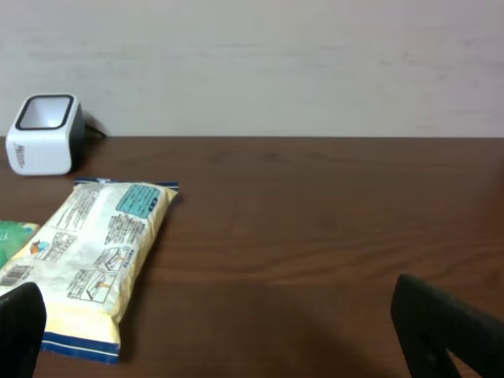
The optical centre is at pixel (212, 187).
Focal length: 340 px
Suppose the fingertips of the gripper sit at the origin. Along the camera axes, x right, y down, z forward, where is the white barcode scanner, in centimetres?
-22.8, -10.7, 37.0

